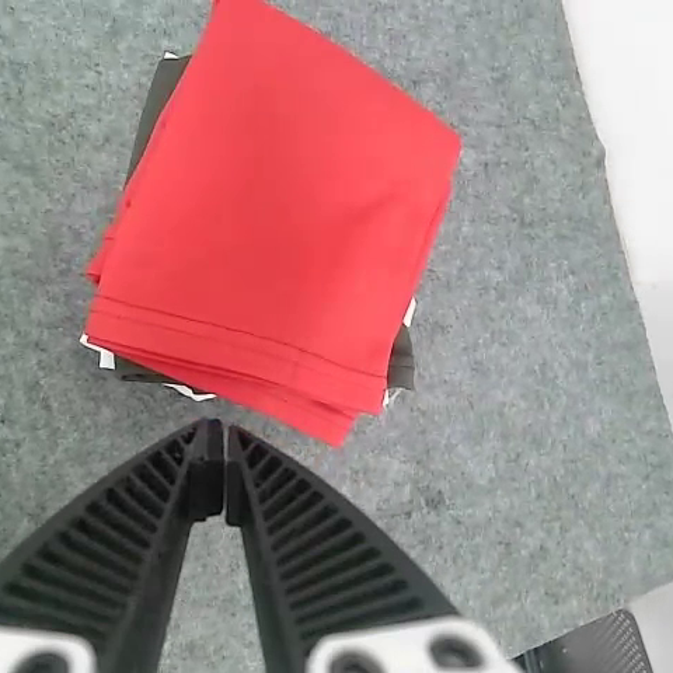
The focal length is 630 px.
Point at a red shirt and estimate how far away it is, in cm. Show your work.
Position in the image: (275, 226)
Edges: (226, 399), (340, 47)
Span in the image = sqrt((340 - 226)^2 + (399 - 47)^2) = 370 px
Real span: about 17.5 cm
Distance from the camera = focal length * real span / span in the image = 630 * 17.5 / 370 = 29.8 cm
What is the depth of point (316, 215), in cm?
29.2
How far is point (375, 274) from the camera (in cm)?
30.1
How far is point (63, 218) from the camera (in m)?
0.31
